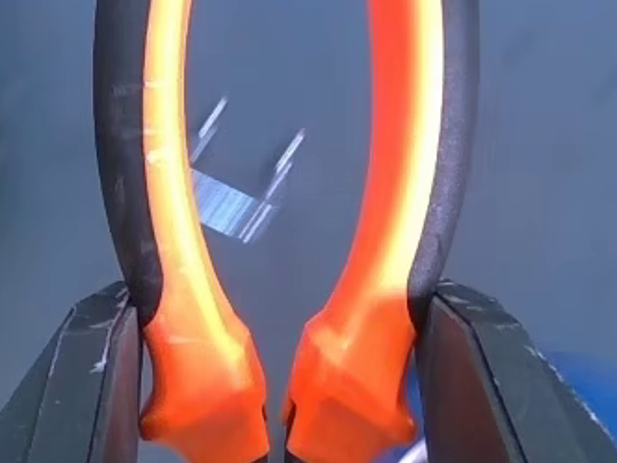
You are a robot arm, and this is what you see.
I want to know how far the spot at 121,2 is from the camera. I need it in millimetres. About 112 mm from the camera.
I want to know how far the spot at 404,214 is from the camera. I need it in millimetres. About 121 mm from the camera.
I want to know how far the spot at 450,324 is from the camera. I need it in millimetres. About 117 mm from the camera.
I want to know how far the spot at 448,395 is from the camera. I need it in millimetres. About 117 mm from the camera.
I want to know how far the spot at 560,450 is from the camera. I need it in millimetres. About 94 mm from the camera.
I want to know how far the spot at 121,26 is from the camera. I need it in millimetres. About 112 mm from the camera.
